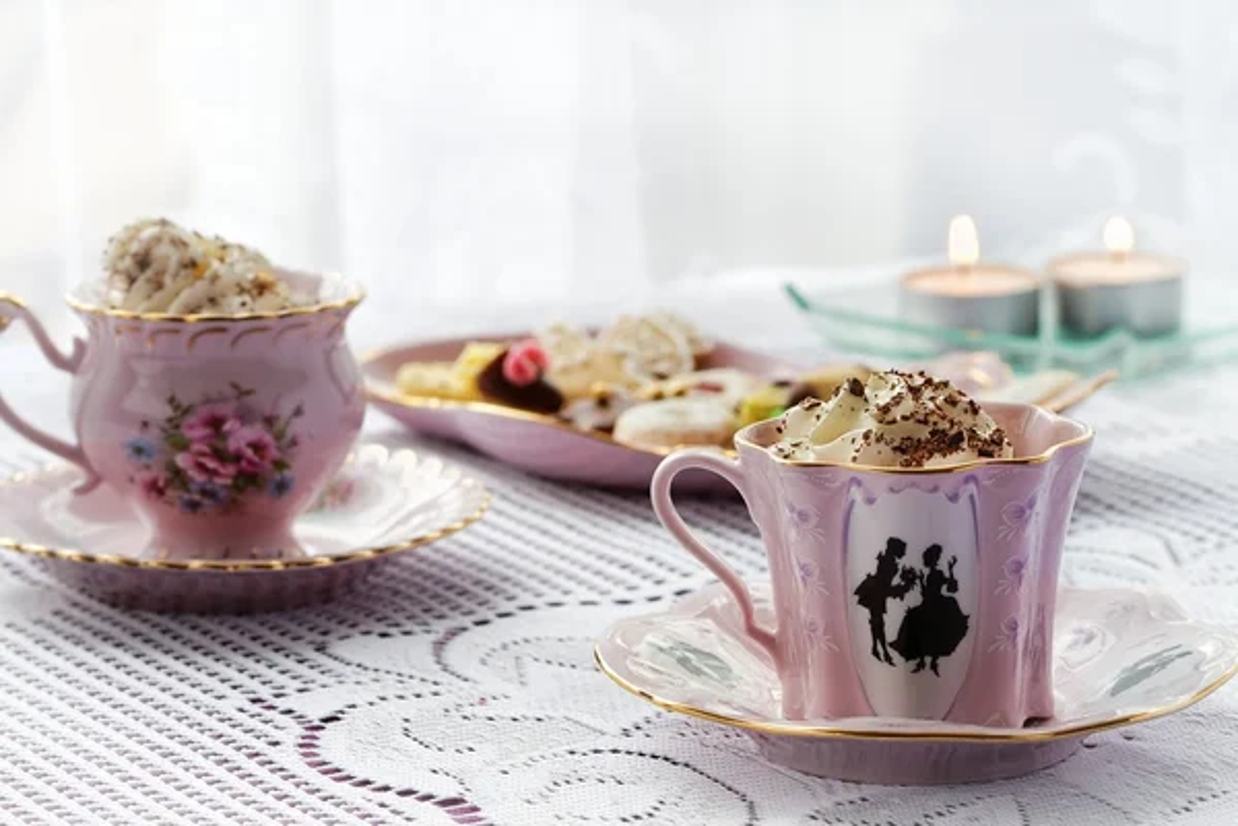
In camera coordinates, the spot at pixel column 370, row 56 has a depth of 123.2 centimetres.
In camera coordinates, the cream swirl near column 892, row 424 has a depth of 60.1 centimetres.
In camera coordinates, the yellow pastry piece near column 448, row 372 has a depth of 88.1 centimetres.
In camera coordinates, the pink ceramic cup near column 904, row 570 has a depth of 59.7 centimetres.
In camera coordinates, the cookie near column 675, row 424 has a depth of 79.7 centimetres.
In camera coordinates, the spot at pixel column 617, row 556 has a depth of 74.8 centimetres.
